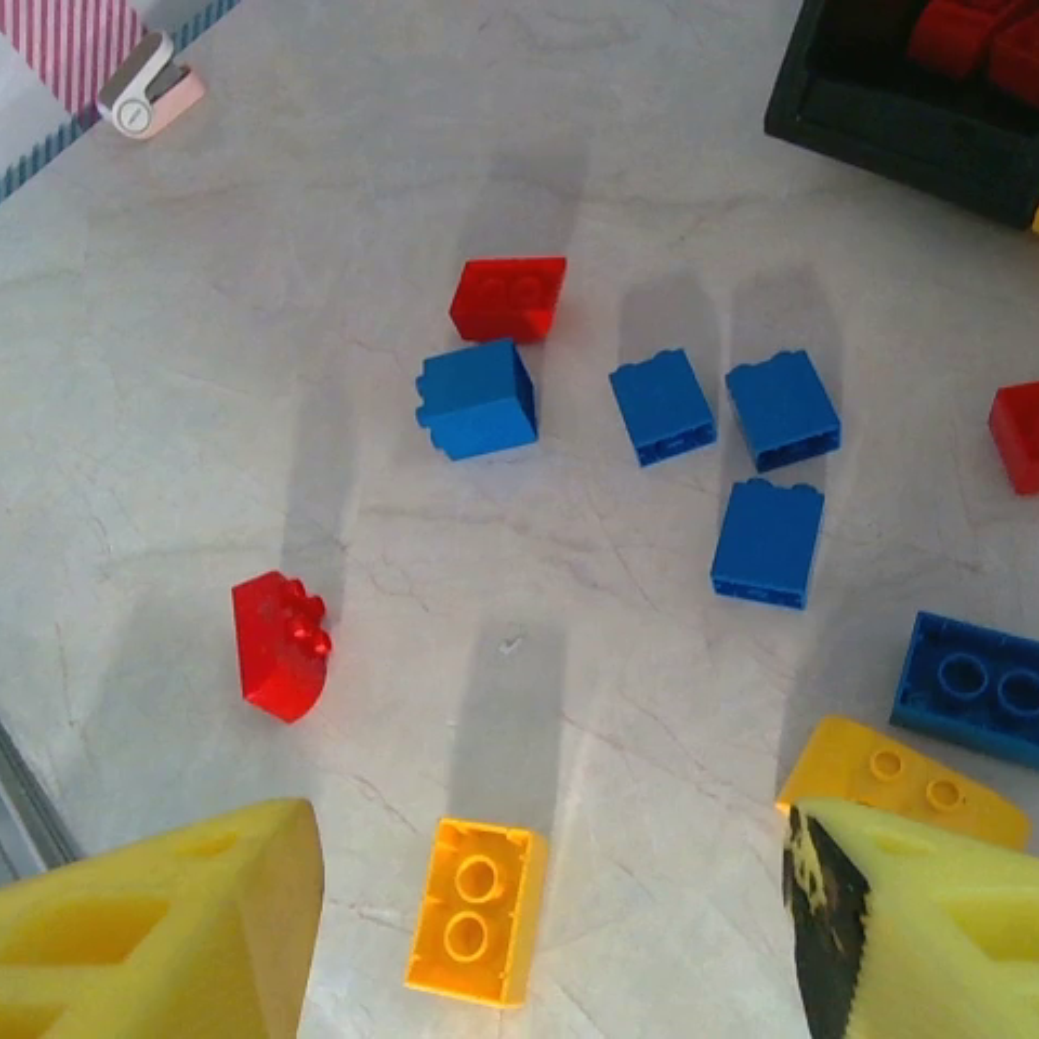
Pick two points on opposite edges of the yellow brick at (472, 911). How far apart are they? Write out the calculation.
Physical size ≈ 3.4 cm
Edges: (422, 903), (536, 922)
Size in the image = √((536 − 422)² + (922 − 903)²) = 116 px
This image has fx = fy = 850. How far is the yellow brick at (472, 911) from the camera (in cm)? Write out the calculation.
Distance = focal length × physical size / size in the image = 850 × 3.4 / 116 = 24.9 cm
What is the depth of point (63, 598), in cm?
38.4
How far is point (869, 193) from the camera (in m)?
0.37
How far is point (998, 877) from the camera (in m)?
0.07
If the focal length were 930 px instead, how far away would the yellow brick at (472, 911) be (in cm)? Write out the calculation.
Distance = focal length × physical size / size in the image = 930 × 3.4 / 116 = 27.3 cm
